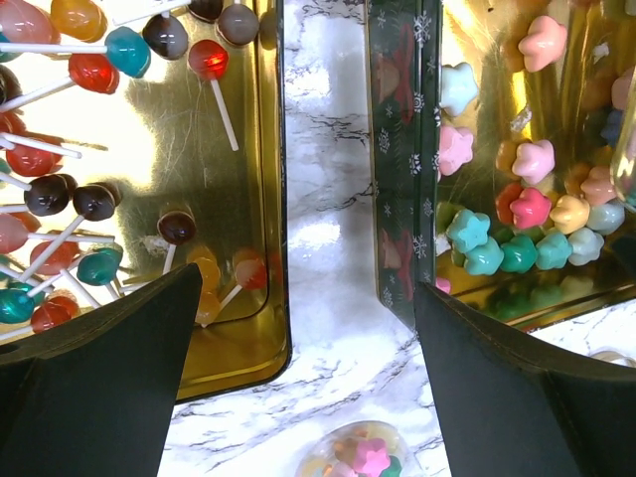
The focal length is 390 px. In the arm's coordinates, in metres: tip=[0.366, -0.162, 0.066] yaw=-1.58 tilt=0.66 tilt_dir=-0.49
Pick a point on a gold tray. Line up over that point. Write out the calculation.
Gold tray: pixel (153, 138)
Going straight down, the gripper lands at: (280, 260)
Offset right in the picture ≈ -0.049 m
Offset up in the picture ≈ 0.056 m
Picture right, in the arm's axes = (cos(yaw), sin(yaw)) = (cos(-1.58), sin(-1.58)) = (-0.009, -1.000)
Picture up, in the arm's axes = (-sin(yaw), cos(yaw)) = (1.000, -0.009)
Move = offset right * picture right + offset up * picture up = -0.049 * (-0.009, -1.000) + 0.056 * (1.000, -0.009) = (0.056, 0.048) m
Goal = tip + move = (0.366, -0.162) + (0.056, 0.048) = (0.422, -0.114) m
Length of the move = sqrt(0.056^2 + 0.048^2) = 0.074 m
Already lined up (within 0.02 m)? 0.074 >= 0.02, so no
